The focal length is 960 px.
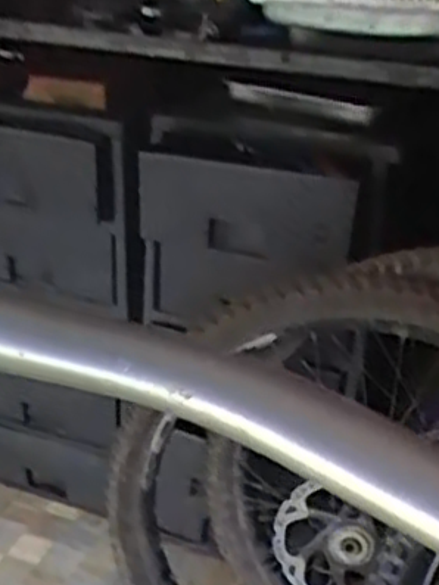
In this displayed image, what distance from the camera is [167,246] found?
1.377m

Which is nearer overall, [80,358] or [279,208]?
[80,358]

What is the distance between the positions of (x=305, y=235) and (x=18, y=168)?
44.8 cm

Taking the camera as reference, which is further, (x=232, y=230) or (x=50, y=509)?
(x=50, y=509)

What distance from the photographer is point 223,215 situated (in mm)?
1303

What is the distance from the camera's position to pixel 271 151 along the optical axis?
1.464 meters

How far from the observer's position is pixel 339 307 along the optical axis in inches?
44.44

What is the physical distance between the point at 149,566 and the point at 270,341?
0.363m

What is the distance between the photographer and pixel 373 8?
110.7cm

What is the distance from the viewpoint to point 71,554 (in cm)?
156.5

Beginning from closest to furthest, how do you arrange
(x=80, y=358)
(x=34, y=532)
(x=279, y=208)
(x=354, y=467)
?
(x=354, y=467) < (x=80, y=358) < (x=279, y=208) < (x=34, y=532)

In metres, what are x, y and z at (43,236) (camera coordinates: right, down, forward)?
(-0.266, -0.084, 1.449)

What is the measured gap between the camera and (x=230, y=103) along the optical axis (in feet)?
4.654

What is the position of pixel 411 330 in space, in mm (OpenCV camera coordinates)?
(222, 46, 1134)

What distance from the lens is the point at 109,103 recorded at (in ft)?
4.577

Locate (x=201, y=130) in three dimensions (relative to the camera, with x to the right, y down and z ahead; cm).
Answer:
(-2.8, -22.7, 139.1)

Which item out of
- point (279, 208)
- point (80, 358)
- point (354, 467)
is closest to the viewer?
point (354, 467)

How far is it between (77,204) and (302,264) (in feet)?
1.193

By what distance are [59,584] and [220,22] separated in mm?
894

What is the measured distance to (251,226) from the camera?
127.6 cm

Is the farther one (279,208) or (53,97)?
(53,97)

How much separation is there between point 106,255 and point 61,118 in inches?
8.13

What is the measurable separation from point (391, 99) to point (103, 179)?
409 millimetres
